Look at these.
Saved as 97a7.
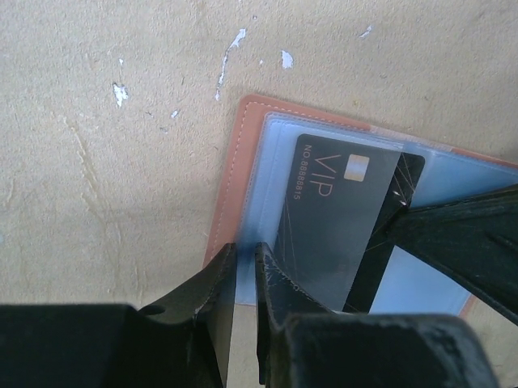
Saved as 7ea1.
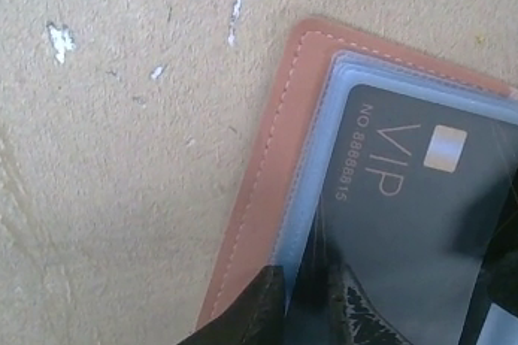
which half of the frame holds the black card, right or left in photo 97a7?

Right.

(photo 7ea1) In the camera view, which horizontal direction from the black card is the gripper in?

Left.

